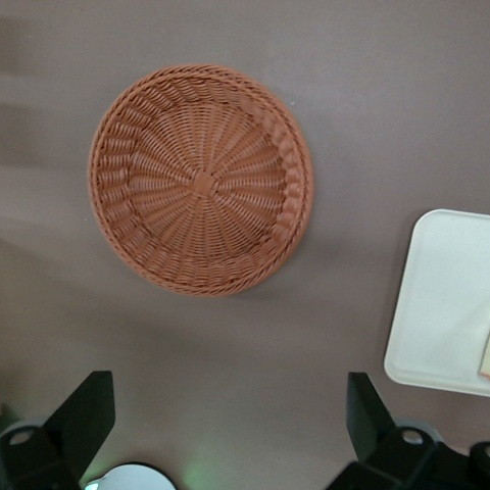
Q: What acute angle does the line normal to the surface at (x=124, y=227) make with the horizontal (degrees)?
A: Around 33°.
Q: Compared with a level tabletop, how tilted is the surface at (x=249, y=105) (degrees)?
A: Around 64°.
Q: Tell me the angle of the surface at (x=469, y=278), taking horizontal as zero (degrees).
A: Around 1°.
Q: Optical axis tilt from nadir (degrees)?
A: Around 16°.
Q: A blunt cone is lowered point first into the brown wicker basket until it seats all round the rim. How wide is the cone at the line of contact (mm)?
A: Around 272 millimetres.
